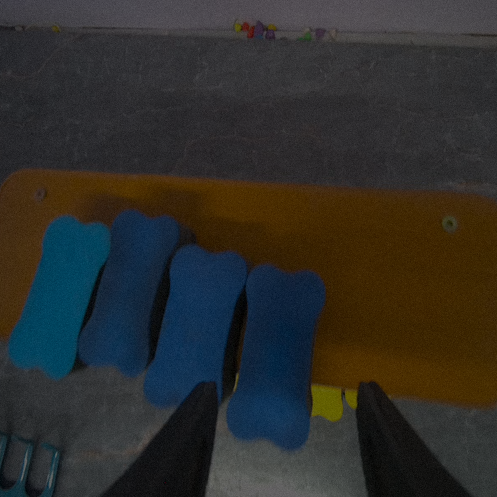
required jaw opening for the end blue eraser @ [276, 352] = 3.2 centimetres.
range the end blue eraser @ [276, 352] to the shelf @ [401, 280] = 7.1 centimetres.
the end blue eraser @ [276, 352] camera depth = 12.2 centimetres.
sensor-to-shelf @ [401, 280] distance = 14.2 centimetres.
